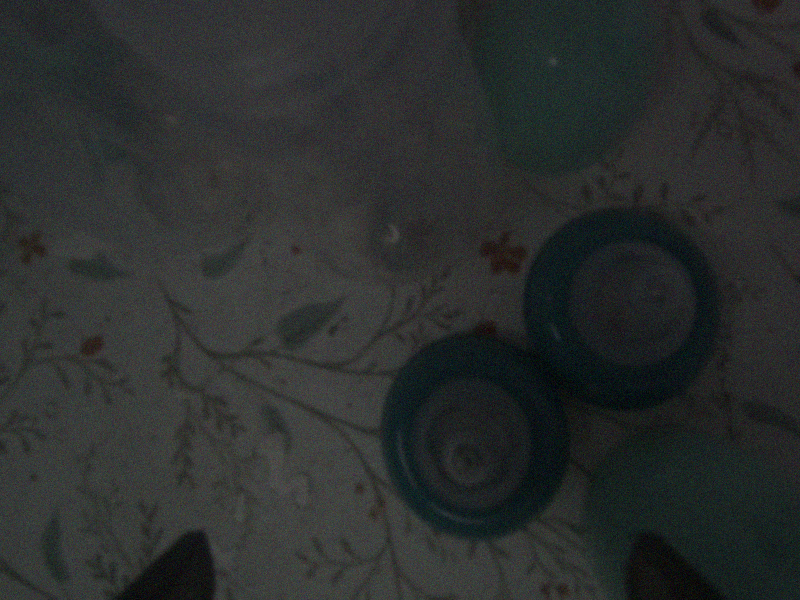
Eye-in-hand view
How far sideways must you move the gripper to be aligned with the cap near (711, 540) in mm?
right by 80 mm

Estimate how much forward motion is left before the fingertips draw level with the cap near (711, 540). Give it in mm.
30 mm

